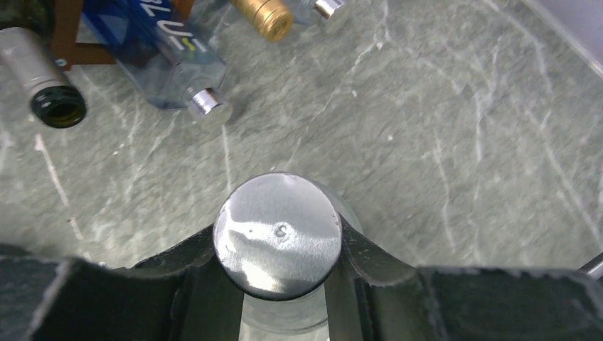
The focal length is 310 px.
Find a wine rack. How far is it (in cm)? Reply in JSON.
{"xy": [72, 52], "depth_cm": 28.1}
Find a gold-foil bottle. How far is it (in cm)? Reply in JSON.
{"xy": [267, 13], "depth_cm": 22.7}
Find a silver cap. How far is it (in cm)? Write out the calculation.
Position in the image: (277, 226)
Endpoints: (243, 184), (313, 289)
Size in the image = √((313 - 243)² + (289 - 184)²) = 126 px
Real size ≈ 3.2 cm
Distance from the camera = focal length × real size / size in the image = 310 × 3.2 / 126 = 7.9 cm
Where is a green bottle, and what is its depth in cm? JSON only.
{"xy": [57, 104], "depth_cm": 18.5}
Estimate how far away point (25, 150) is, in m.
0.348
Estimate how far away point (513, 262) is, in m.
0.303
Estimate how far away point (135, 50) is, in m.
0.274
